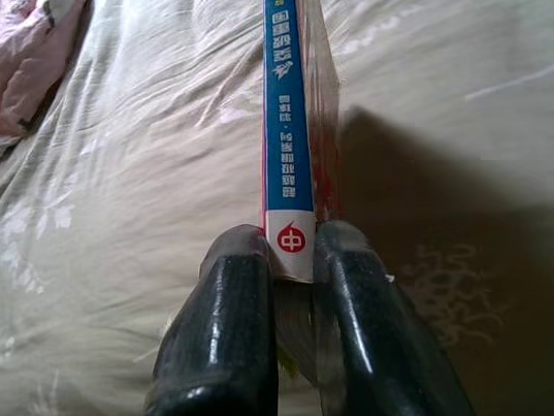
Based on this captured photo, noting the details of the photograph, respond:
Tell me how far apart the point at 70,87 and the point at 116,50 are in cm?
8.9

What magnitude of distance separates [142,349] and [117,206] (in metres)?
0.163

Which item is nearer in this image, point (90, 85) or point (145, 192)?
point (145, 192)

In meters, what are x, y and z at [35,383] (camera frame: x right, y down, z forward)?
(-0.226, 0.164, 0.386)

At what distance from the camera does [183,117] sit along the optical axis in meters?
0.428

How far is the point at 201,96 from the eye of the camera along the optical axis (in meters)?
0.425

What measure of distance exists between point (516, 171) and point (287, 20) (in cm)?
15.2

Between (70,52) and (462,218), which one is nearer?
(462,218)

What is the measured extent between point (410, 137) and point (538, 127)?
0.230ft

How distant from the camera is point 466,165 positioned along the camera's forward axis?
233 millimetres

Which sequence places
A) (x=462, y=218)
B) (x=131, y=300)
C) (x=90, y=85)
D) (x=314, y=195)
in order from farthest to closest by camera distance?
(x=90, y=85) → (x=131, y=300) → (x=462, y=218) → (x=314, y=195)

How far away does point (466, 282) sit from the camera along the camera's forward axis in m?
0.209

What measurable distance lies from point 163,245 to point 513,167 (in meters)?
0.271

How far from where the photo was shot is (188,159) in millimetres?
392

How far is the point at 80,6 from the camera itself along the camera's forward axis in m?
0.684

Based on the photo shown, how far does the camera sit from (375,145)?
0.899 feet

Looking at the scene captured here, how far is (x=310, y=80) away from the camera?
137 millimetres

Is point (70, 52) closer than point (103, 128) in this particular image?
No

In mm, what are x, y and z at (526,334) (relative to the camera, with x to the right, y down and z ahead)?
(120, 61, 197)

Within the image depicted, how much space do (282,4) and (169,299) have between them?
250mm

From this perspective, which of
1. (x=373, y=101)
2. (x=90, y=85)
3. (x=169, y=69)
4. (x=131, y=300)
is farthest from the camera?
(x=90, y=85)

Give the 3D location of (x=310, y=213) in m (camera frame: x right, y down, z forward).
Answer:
(0.008, 0.001, 0.099)

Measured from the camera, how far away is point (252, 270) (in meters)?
0.071
